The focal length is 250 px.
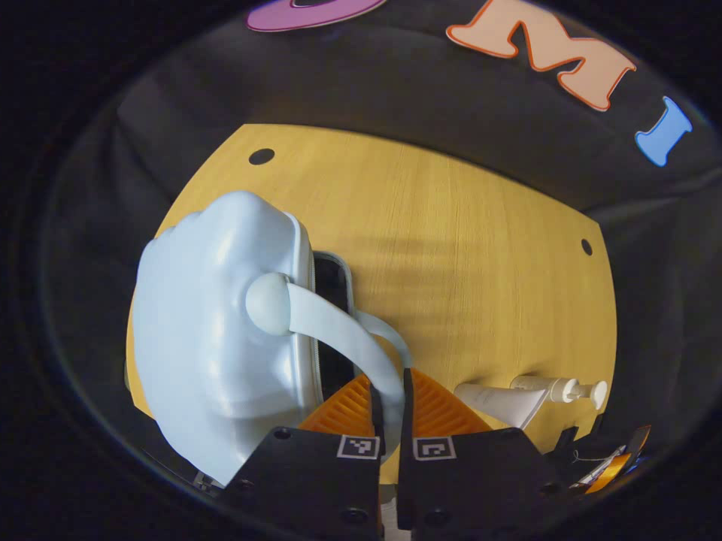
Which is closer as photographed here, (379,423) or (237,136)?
(379,423)

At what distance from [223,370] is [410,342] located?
11.13 inches

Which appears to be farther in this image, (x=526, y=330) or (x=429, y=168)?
(x=429, y=168)

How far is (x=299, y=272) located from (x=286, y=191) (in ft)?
1.151

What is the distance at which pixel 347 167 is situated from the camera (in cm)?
44.2

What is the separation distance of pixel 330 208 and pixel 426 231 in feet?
0.575

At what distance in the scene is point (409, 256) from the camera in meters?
0.385

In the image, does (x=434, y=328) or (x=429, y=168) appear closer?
(x=434, y=328)

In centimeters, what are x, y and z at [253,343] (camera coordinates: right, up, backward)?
(-5.1, -3.7, -10.0)

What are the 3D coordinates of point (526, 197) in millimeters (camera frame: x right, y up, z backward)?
(406, 217, -476)

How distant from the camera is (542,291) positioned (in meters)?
0.390

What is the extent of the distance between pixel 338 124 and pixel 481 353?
59.1cm

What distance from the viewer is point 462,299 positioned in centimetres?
36.6

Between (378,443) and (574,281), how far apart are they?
61.7 centimetres

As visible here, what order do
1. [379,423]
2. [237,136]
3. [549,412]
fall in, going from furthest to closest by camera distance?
[237,136], [549,412], [379,423]

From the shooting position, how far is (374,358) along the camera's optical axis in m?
0.109

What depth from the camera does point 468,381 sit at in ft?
1.013

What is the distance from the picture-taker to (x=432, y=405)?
8.6cm

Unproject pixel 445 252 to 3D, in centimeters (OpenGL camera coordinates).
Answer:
(14.5, 3.5, -39.5)

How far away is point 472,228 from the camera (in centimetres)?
42.1

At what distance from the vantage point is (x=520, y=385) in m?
0.281

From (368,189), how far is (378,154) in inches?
4.74

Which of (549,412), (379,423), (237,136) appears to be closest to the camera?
(379,423)
